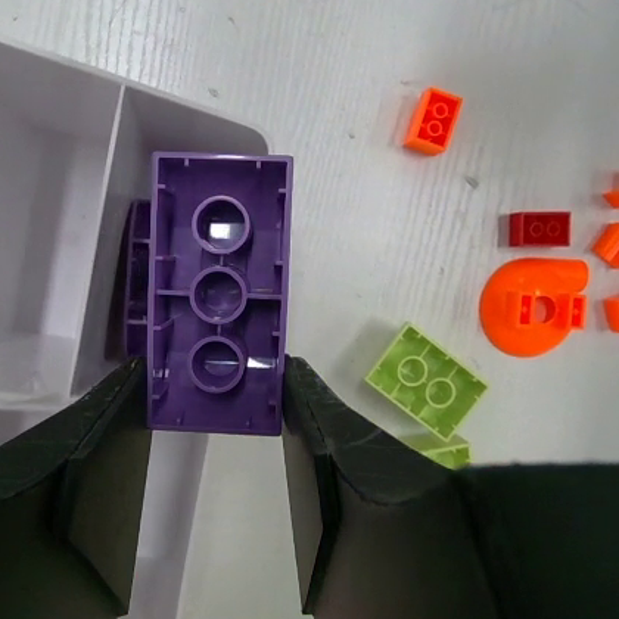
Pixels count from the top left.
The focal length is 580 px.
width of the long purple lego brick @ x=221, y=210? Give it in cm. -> 3.1
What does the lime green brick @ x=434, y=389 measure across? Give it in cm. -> 3.0
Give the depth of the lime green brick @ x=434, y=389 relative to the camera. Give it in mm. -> 252
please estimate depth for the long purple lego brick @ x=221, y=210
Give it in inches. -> 5.3
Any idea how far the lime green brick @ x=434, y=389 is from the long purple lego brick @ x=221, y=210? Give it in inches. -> 6.3
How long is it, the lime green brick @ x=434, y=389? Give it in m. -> 0.045
